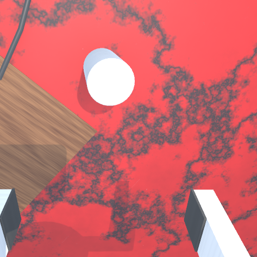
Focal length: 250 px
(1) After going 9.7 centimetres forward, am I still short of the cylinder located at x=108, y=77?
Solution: Yes.
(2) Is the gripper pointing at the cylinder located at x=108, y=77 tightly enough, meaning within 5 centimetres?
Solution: Yes.
